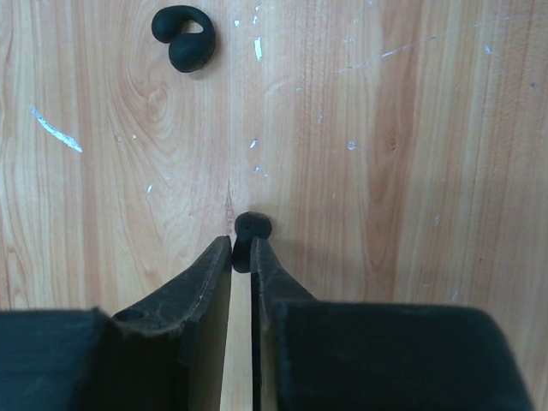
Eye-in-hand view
Query: the depth at pixel (276,300)?
a: 0.048 meters
b: 0.135 meters
c: 0.081 meters
Result: c
Query: Depth estimate for the black bud near (252,225), please.
a: 0.155 meters
b: 0.293 meters
c: 0.553 meters
d: 1.043 meters
Result: a
Query: Camera-to-pixel (125,52) range?
a: 0.344 meters
b: 0.233 meters
c: 0.158 meters
d: 0.107 meters
Result: c
Query: Along the viewing direction, how far away is pixel (534,344)?
a: 0.051 meters
b: 0.154 meters
c: 0.030 meters
d: 0.089 meters
Result: b
Query: Does the camera see pixel (115,297) at a greater distance than pixel (421,102)?
a: No
b: Yes
Result: b
Query: So is pixel (186,116) further from the camera than 0.1 meters, would you say?
a: No
b: Yes
Result: b
